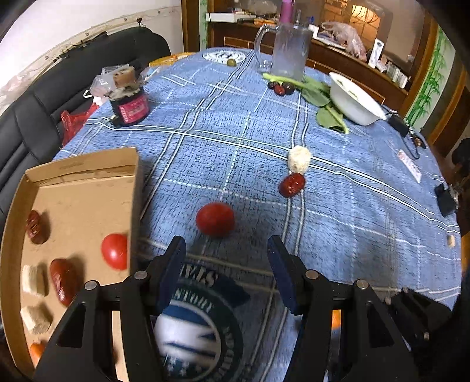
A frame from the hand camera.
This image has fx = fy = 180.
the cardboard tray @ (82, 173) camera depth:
17.0 cm.
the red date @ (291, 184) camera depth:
17.7 cm.
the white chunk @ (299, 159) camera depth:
19.3 cm.
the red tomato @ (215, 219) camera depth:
14.5 cm.
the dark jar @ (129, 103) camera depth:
21.4 cm.
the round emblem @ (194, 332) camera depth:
11.4 cm.
